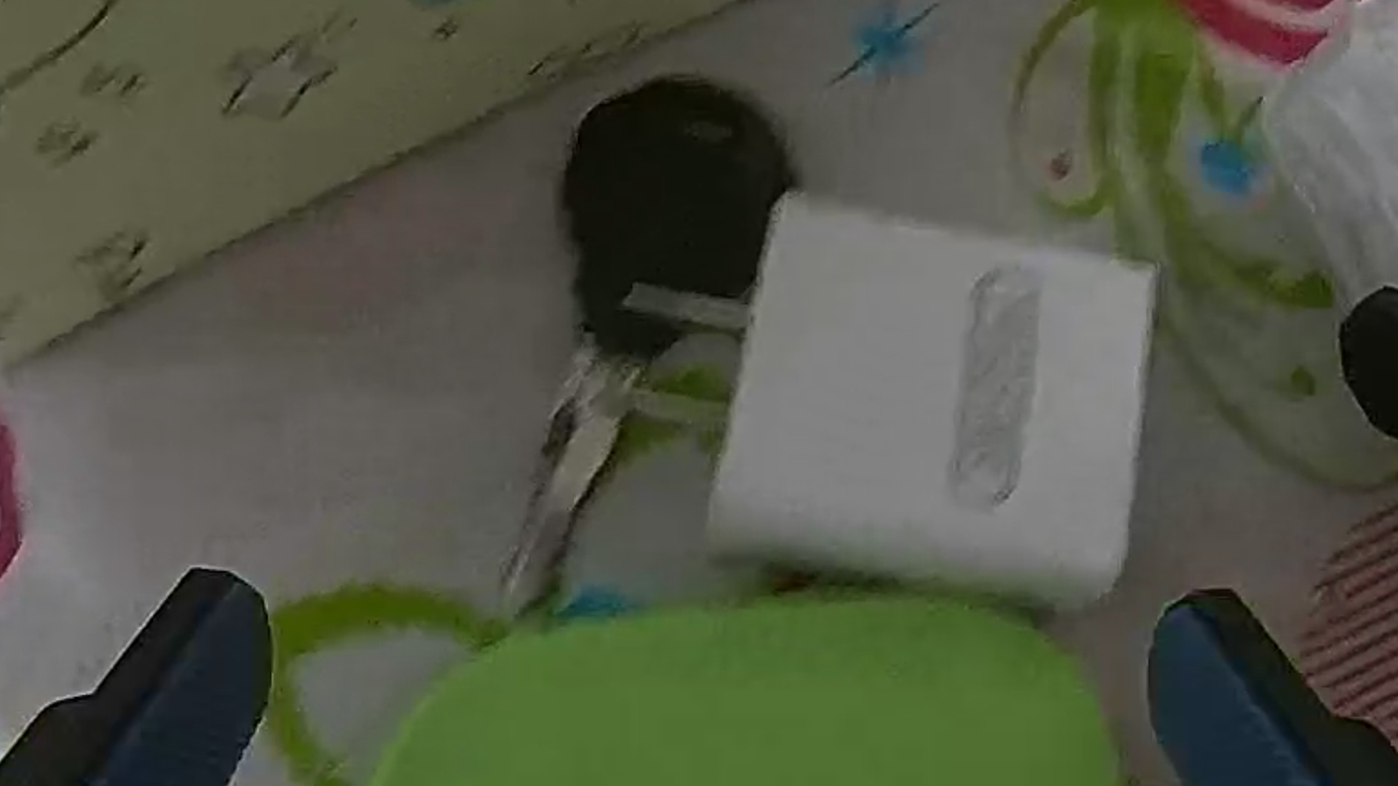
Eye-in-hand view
<question>Which direction, right or left in the image, do you nudge the black-headed key at (x=657, y=237) to move it farther from the white charger block at (x=926, y=420)?</question>
<answer>left</answer>
<question>Pushing a blind up over this picture from the bottom, which disappears first: the white charger block at (x=926, y=420) or the black-headed key at (x=657, y=237)?</question>
<answer>the white charger block</answer>
<question>Which way, right or left in the camera view, would the black-headed key at (x=657, y=237) need to slide to close the horizontal gap with the white charger block at (x=926, y=420)?</question>
<answer>right</answer>
